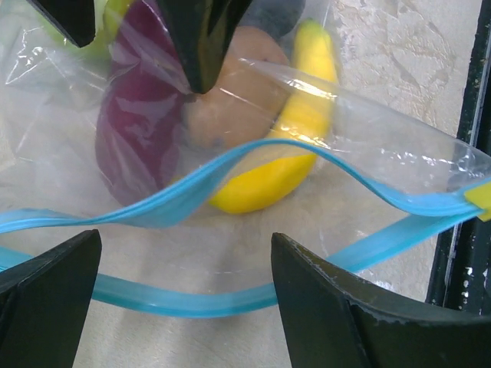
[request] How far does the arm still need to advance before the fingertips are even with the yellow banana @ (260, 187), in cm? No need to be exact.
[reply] About 5 cm, forward only.
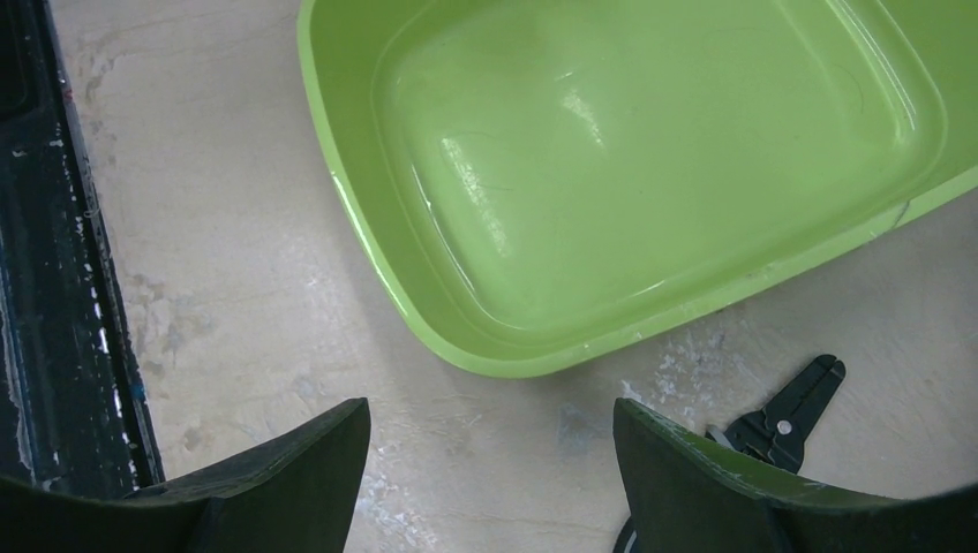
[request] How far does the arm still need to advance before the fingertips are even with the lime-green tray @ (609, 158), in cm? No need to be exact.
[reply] About 21 cm, forward only.
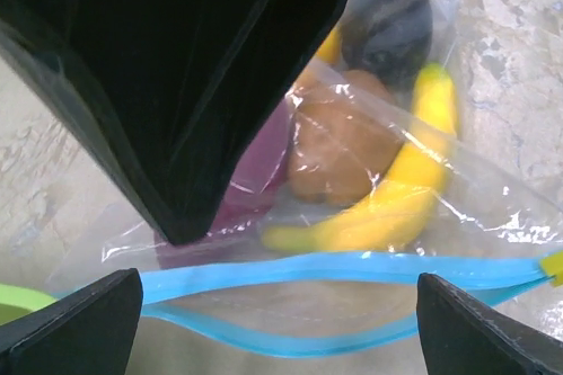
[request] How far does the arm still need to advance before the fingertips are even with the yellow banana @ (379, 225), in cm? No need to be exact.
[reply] About 9 cm, forward only.
